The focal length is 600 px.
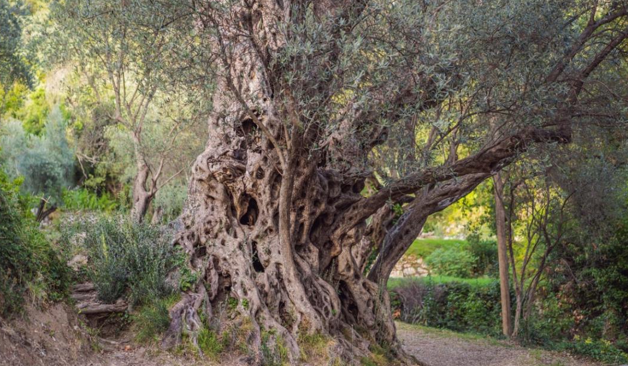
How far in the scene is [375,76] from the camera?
343 inches

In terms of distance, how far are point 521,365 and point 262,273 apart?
5.82 m

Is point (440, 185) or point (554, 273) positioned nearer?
point (440, 185)

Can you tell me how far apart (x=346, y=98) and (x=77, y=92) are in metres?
8.26

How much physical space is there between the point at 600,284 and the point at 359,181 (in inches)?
358

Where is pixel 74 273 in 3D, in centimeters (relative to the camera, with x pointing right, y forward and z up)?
(-395, 989, -150)

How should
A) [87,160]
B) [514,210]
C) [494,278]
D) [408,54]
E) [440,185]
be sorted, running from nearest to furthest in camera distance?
[408,54], [440,185], [514,210], [494,278], [87,160]

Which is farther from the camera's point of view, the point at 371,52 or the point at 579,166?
the point at 579,166

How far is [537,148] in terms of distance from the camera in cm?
1079

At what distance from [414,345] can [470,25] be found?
27.5ft

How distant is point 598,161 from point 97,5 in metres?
12.0

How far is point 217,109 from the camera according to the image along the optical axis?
419 inches

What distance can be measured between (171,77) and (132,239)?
3.02 metres

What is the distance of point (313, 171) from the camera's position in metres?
9.99

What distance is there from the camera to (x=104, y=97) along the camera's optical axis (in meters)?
20.3

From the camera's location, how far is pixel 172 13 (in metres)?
7.99

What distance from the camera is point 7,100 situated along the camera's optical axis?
2463 centimetres

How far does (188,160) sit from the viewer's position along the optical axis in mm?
19108

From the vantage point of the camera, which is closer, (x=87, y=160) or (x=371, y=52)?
(x=371, y=52)

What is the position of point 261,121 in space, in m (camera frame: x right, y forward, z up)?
(-0.86, 9.85, 1.01)

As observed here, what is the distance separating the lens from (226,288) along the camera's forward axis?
32.8 ft

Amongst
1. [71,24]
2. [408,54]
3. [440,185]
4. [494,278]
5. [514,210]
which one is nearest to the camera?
[408,54]

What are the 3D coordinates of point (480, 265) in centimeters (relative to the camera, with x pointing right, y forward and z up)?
(666, 2388, -331)
